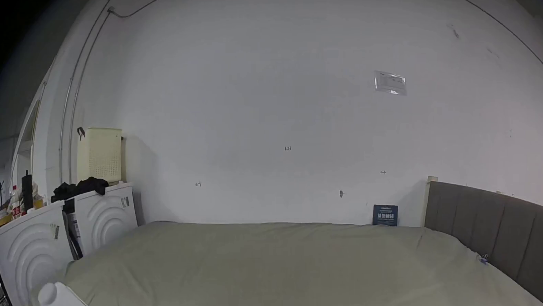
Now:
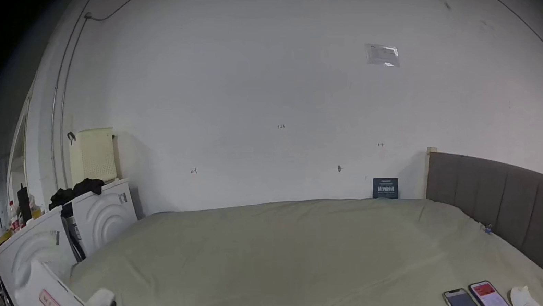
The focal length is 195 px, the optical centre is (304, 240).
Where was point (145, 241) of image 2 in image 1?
[144, 248]
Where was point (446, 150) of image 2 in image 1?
[446, 180]
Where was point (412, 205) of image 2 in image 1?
[411, 233]
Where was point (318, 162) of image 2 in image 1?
[321, 186]
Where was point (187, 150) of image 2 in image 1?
[193, 162]
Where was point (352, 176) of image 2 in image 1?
[353, 201]
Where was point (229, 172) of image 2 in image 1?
[233, 188]
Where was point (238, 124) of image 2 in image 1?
[246, 141]
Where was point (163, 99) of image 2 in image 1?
[174, 108]
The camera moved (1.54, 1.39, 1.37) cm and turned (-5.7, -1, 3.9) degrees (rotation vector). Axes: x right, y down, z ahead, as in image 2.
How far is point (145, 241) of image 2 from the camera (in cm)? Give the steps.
Same point in image 1: (144, 248)
Lens distortion: too large to triangulate
Estimated depth ≈ 72.7 cm
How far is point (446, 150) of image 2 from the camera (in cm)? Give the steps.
Same point in image 1: (446, 180)
Lens distortion: too large to triangulate
Estimated depth ≈ 104.0 cm
